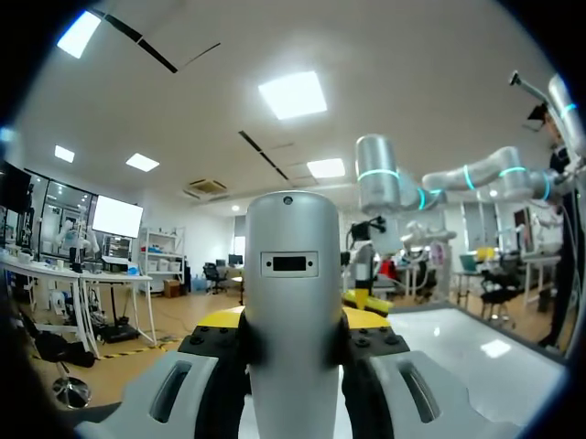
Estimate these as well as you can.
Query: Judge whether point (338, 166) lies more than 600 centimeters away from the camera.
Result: No
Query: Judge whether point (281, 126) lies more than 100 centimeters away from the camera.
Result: Yes
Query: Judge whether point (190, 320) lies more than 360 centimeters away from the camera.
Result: No
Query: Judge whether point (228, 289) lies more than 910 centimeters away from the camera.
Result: No
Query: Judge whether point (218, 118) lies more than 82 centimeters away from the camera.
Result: Yes
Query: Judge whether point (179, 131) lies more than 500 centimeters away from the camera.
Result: No
